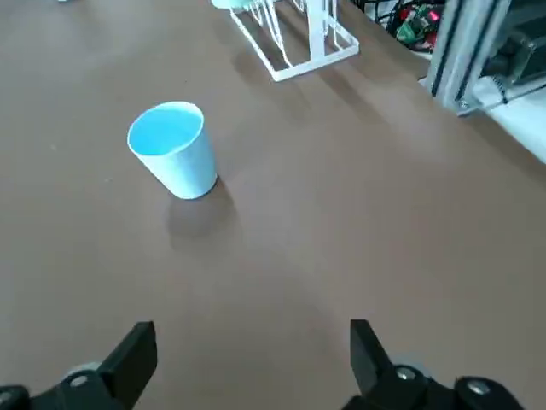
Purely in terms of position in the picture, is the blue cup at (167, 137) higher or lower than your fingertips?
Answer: higher
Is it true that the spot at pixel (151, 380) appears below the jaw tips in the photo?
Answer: yes
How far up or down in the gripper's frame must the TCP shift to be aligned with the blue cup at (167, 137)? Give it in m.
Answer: 0.106 up
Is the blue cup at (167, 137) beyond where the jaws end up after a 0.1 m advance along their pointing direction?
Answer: yes
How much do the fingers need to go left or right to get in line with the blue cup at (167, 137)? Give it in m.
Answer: 0.108 to the left
